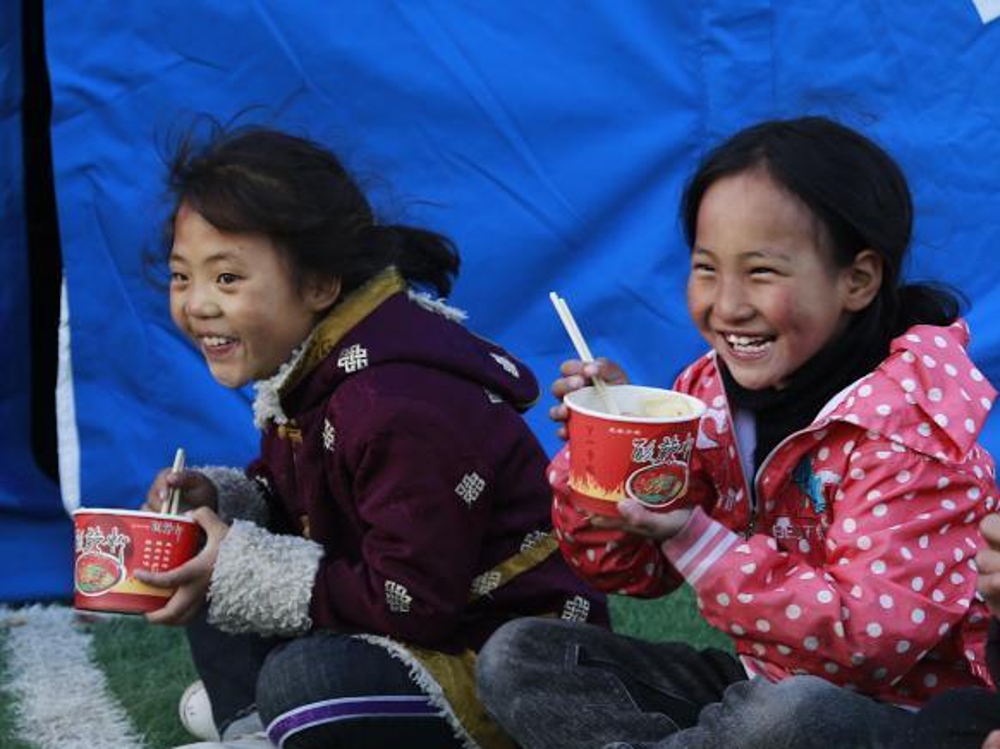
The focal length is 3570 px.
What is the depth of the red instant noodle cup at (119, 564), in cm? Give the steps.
Edge pixels: (73, 541), (204, 541)
Physical span: about 12.1 cm
Apparent span = 204 - 73 = 131 px
Depth = focal length * physical span / apparent span = 3570 * 12.1 / 131 = 329.7 cm
